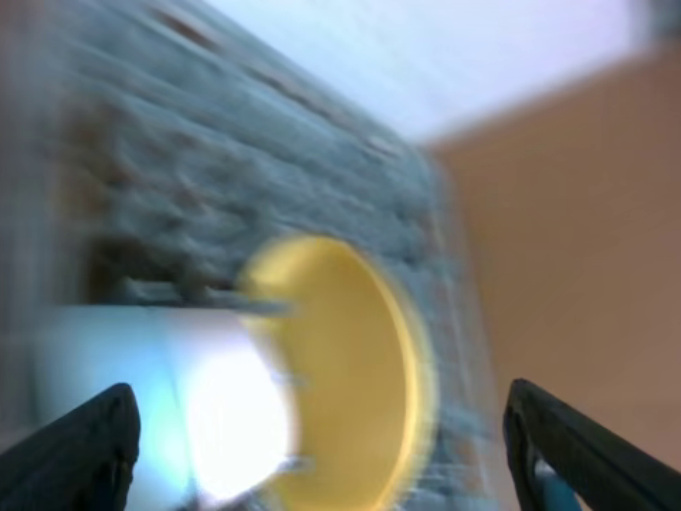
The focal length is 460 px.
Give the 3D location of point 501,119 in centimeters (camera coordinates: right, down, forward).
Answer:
(22.8, -19.3, 66.7)

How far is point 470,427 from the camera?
0.558 m

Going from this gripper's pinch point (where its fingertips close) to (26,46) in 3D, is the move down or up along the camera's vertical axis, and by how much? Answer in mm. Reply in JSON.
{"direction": "up", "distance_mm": 165}

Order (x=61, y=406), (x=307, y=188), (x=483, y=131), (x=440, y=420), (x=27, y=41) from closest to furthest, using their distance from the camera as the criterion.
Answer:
(x=61, y=406) < (x=27, y=41) < (x=307, y=188) < (x=440, y=420) < (x=483, y=131)

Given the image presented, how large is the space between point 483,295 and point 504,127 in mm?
240

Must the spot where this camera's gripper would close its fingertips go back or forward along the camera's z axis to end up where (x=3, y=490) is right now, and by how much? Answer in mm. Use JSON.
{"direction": "back", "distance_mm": 40}

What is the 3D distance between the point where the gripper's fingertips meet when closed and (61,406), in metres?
0.151

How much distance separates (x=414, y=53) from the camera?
509mm

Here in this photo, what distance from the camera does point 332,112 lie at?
46.6 centimetres

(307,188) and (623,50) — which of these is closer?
(307,188)

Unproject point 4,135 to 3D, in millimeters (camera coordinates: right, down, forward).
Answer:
(-204, -73, 266)

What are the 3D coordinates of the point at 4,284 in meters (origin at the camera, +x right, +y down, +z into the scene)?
(-0.178, 0.015, 0.232)

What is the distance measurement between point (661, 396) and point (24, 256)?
0.608 metres

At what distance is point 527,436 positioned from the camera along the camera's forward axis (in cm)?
8.8

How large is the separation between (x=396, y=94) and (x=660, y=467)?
554 mm

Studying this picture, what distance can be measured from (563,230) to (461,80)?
229 millimetres

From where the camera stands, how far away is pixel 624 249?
55.8cm

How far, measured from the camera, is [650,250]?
1.783 feet

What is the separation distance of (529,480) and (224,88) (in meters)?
0.346

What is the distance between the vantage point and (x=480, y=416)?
22.34 inches

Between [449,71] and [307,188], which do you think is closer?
[307,188]

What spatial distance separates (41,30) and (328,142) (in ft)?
0.829

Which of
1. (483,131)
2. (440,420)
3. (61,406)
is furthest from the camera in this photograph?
(483,131)

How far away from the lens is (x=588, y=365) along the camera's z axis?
22.10 inches

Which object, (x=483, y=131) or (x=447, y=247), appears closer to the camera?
(x=447, y=247)

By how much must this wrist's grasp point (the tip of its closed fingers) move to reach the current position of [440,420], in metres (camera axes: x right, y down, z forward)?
(0.123, 0.160, 0.453)

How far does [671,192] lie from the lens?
54.1 centimetres
